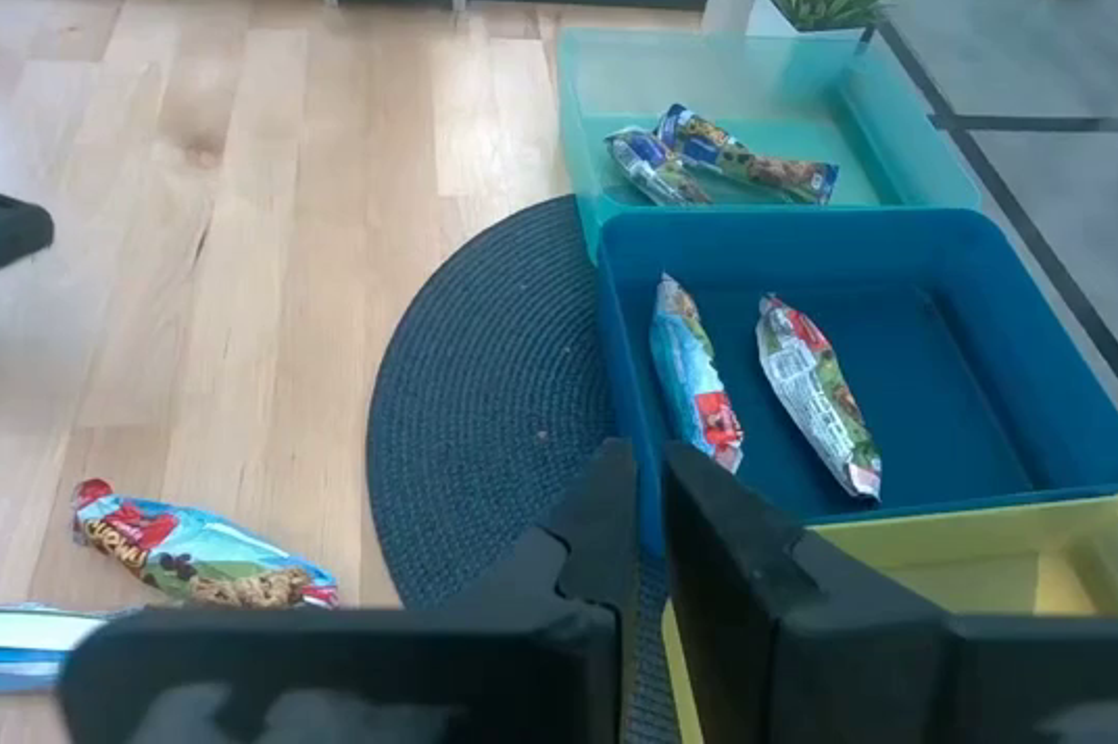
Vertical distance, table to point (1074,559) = 0.6 inches.
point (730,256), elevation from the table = 1.5 inches.
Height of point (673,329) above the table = 1.2 inches.
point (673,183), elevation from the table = 1.0 inches.
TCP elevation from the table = 9.4 inches.
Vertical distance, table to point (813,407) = 1.0 inches.
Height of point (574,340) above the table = 0.0 inches.
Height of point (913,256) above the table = 1.4 inches.
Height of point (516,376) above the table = 0.0 inches.
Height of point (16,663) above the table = 0.9 inches.
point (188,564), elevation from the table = 1.0 inches.
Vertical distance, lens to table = 13.3 inches.
